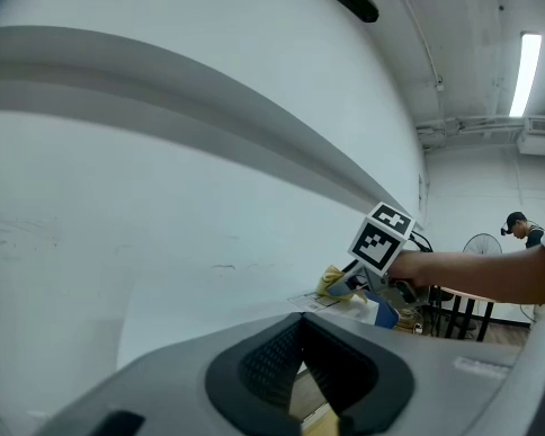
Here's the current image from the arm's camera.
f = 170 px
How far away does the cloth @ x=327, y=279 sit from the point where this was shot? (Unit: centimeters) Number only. 30.1
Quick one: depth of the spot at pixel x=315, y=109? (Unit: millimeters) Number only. 561
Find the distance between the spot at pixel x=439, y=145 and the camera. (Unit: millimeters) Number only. 2385
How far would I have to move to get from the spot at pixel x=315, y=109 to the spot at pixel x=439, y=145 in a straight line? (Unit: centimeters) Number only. 385.8
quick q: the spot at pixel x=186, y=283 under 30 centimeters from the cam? no
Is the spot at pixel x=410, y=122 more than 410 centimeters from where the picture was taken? no
